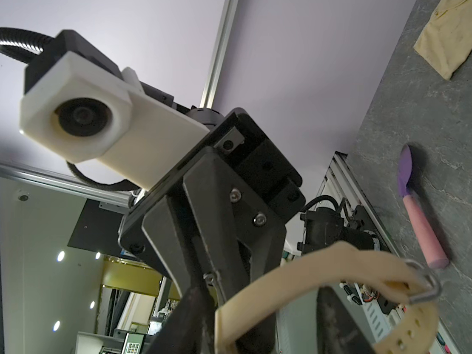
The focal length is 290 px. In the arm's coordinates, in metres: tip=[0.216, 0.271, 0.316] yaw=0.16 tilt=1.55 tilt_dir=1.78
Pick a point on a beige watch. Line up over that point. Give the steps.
Beige watch: at (389, 269)
Spot straight below the gripper: (258, 305)
Offset right in the picture ≈ 0.022 m
Offset up in the picture ≈ 0.006 m
Picture right, in the arm's axes = (cos(yaw), sin(yaw)) = (cos(0.16), sin(0.16)) = (0.987, 0.159)
Picture up, in the arm's axes = (-sin(yaw), cos(yaw)) = (-0.159, 0.987)
Move = offset right * picture right + offset up * picture up = 0.022 * (0.987, 0.159) + 0.006 * (-0.159, 0.987) = (0.021, 0.009) m
Target = tip + move = (0.216, 0.271) + (0.021, 0.009) = (0.237, 0.280) m
Distance to move = sqrt(0.021^2 + 0.009^2) = 0.023 m
Lined up already (within 0.02 m)? 0.023 >= 0.02, so no
